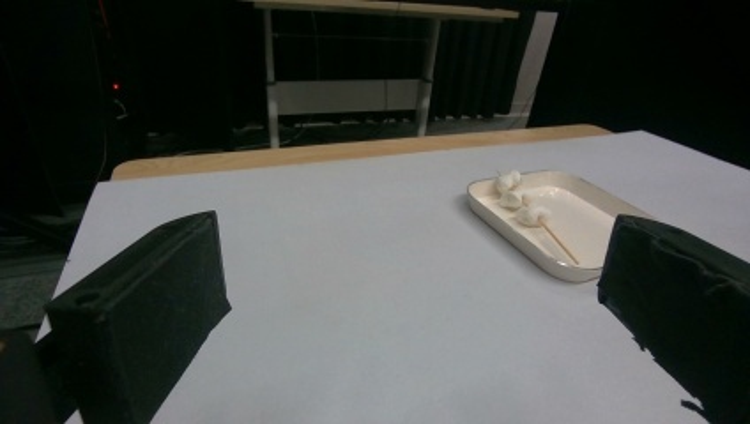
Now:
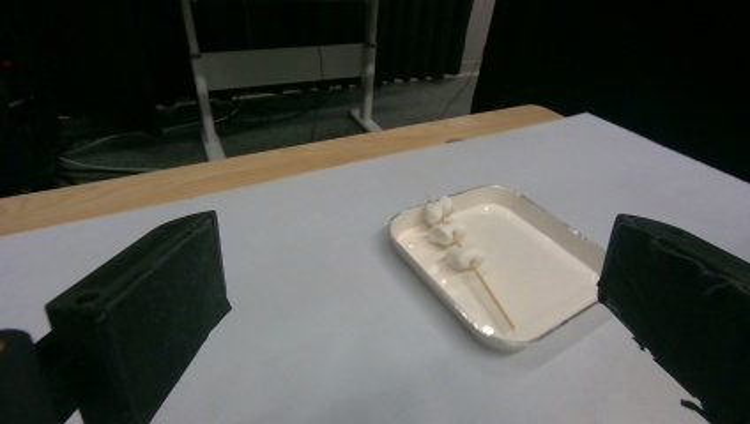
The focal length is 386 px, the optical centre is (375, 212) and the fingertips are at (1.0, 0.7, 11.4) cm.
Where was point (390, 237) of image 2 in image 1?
[467, 200]
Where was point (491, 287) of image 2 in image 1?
[559, 238]
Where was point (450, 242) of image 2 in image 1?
[519, 205]
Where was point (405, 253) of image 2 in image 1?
[484, 209]
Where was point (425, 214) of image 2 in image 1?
[497, 185]
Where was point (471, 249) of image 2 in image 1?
[539, 207]
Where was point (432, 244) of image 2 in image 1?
[503, 208]
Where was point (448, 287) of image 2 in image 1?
[520, 236]
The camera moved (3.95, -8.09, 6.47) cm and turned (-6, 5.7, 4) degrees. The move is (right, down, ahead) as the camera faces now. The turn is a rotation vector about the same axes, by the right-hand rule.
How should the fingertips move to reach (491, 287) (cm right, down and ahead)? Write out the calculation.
Match in image 1: (559, 238)
Lens distortion: small
Without the rotation = (559, 238) rotated by (6, -5.7, -4) degrees = (514, 186)
Disparity in y = 186 - 287 = -101 px
Pixels from centre = 186 - 212 = -26 px
Depth = (focal length · move down - pixels from centre · move ahead) / disparity = (386 · (-8.09) - (-26) · 6.47) / (-101) = (-3122.74 - (-168.22)) / (-101) = -2954.52 / (-101) = 29.3 cm
Right of the camera = (x - centre x) · depth / focal length = (491 - 375) · 29.3 / 386 = 8.8 cm
Down from the camera = (y - centre y) · depth / focal length = (287 - 212) · 29.3 / 386 = 5.7 cm
Offset = (right, down, depth) - fingertips = (8.8, 5.7, 29.3) - (1.0, 0.7, 11.4) = (7.8, 5.0, 17.9) cm
Would closing now pinch that exact spot? no
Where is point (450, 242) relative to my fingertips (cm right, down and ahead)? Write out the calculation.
Match in image 1: (519, 205)
Lens distortion: small
Without the rotation = (519, 205) rotated by (6, -5.7, -4) degrees = (476, 157)
Disparity in y = 157 - 242 = -85 px
Pixels from centre = 157 - 212 = -55 px
Depth = (focal length · move down - pixels from centre · move ahead) / disparity = (386 · (-8.09) - (-55) · 6.47) / (-85) = (-3122.74 - (-355.85)) / (-85) = -2766.89 / (-85) = 32.6 cm
Right of the camera = (x - centre x) · depth / focal length = (450 - 375) · 32.6 / 386 = 6.3 cm
Down from the camera = (y - centre y) · depth / focal length = (242 - 212) · 32.6 / 386 = 2.5 cm
Offset = (right, down, depth) - fingertips = (6.3, 2.5, 32.6) - (1.0, 0.7, 11.4) = (5.3, 1.8, 21.2) cm
Would closing now pinch that exact spot? no
